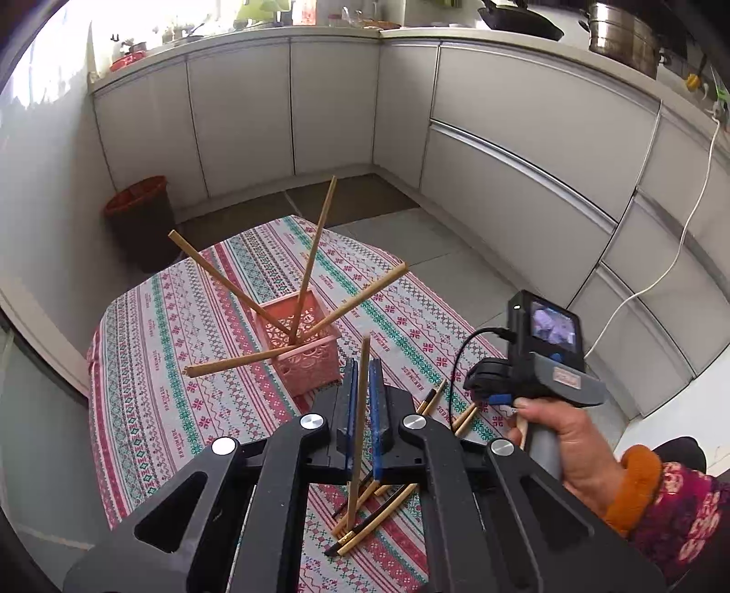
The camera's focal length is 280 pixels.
> How far apart, point to point, are the pink basket @ [305, 351] and the spot at [176, 439], in millimetres?
Roughly 223 millimetres
> How far away from the viewer does the pink basket @ [305, 351] sit, in millimetres?
Roughly 263 millimetres
> Determine whether the spot at [536, 264] is positioned farther from the camera than the spot at [176, 439]. Write 1 for yes and 0 for no.
1
> What's the length of the vector from the spot at [226, 235] to the spot at [192, 133], in millimetres?
Roughly 453 millimetres
